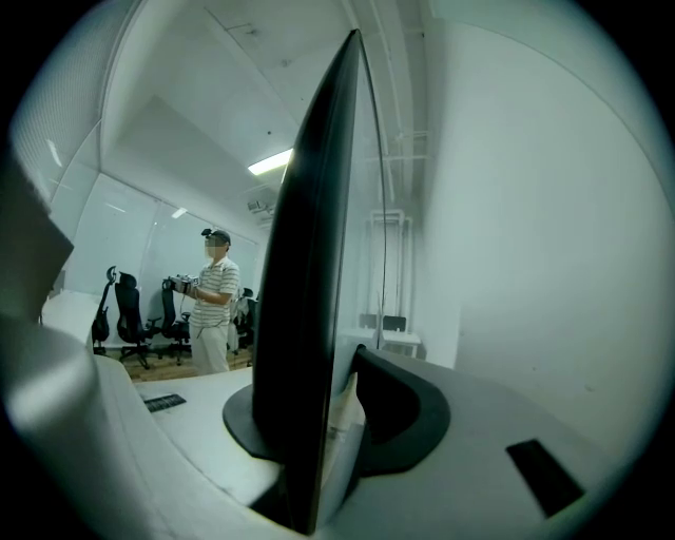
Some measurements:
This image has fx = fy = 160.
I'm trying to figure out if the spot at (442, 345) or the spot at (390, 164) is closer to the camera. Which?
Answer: the spot at (442, 345)
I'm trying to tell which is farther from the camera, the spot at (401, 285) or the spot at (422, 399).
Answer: the spot at (401, 285)
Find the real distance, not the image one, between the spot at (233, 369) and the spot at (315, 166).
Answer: 9.1 feet
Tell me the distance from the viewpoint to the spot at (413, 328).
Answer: 7.4 feet
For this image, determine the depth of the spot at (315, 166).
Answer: 0.2 feet
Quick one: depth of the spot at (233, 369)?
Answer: 6.0 feet
